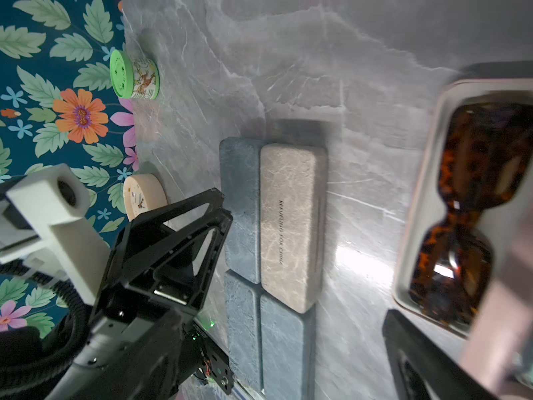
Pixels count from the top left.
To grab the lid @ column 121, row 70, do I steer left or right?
Hmm, left.
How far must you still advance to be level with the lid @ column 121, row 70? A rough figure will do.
Still 34 centimeters.
